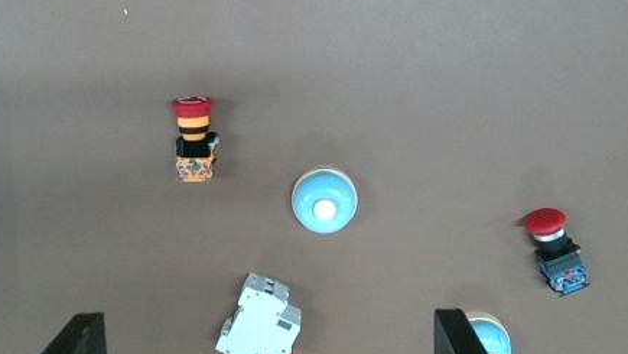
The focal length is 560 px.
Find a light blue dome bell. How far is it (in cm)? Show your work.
Location: (324, 198)
Edge pixels: (324, 166), (324, 233)
Size in pixels = 233 - 166 = 67 px
Actual size ≈ 6.3 cm
Depth = focal length × actual size / size in pixels = 560 × 6.3 / 67 = 52.7 cm
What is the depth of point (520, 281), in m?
0.565
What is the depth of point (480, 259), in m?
0.563
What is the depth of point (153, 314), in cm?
57.8
